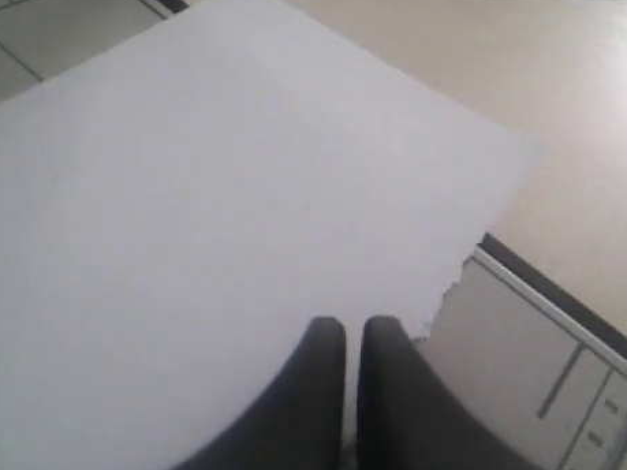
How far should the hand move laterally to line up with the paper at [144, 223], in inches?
Estimate: 2 inches left.
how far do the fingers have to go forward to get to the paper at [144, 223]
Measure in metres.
I'd say 0.03 metres.
